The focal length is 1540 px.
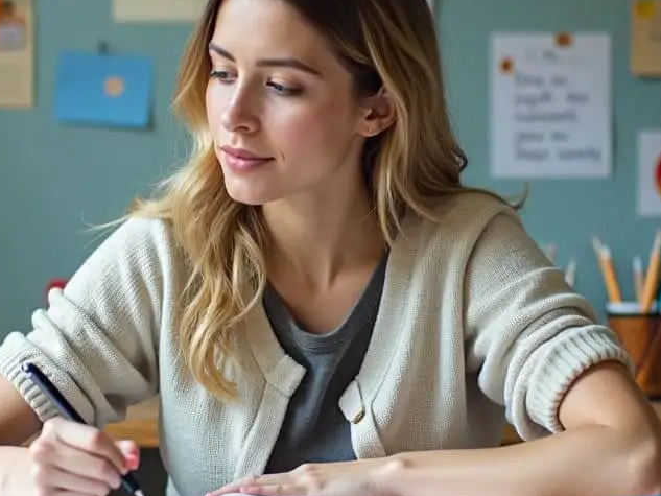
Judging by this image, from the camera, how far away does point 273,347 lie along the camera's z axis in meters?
1.70

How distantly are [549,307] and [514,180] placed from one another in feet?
3.30

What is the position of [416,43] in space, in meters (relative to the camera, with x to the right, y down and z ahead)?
(0.10, -0.23, 1.70)

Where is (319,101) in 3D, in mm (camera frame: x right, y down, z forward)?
(-12, -157, 1642)

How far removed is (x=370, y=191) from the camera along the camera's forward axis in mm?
1818

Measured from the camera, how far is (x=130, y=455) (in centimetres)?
129

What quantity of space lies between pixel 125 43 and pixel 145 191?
0.25 meters

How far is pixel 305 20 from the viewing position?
1.63m

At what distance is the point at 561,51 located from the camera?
2.64 meters

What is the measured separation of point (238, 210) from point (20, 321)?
3.07 ft

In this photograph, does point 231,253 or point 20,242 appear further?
point 20,242

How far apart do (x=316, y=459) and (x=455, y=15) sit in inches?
44.9

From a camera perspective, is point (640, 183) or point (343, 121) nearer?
point (343, 121)

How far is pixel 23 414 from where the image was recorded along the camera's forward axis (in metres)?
1.62

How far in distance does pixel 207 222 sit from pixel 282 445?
0.27 meters

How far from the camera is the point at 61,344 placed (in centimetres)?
165

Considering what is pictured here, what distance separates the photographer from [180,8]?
8.45 ft

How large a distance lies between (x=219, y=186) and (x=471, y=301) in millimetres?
317

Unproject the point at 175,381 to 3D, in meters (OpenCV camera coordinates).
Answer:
(-0.17, 0.15, 1.71)

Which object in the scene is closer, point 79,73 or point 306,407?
point 306,407

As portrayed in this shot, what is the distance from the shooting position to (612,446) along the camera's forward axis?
1.46 meters
